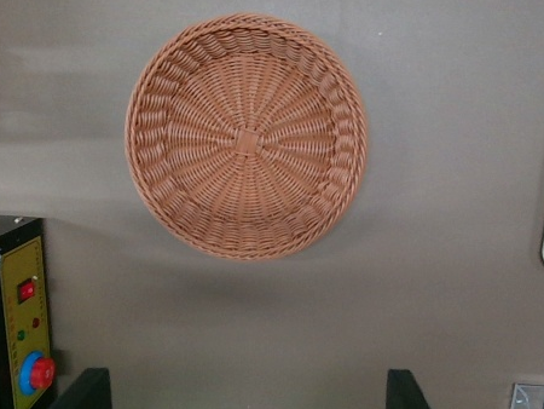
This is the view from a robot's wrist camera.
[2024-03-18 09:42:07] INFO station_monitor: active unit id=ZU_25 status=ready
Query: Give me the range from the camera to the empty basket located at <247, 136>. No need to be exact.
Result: ~611 millimeters
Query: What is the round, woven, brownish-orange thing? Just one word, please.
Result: Basket
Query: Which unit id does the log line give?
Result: The log line gives the unit id as ZU_25.
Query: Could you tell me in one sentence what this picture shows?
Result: A round, empty woven basket sits on a plain grey surface, with a yellow-and-black control box with a red button at the left edge and two dark gripper fingers at the bottom.
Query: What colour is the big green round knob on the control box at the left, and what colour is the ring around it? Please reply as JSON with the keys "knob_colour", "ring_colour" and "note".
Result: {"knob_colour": "red", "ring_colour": "blue", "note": "The big round knob is red, not green."}
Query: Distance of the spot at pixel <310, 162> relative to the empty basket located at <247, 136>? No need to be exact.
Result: ~88 millimeters
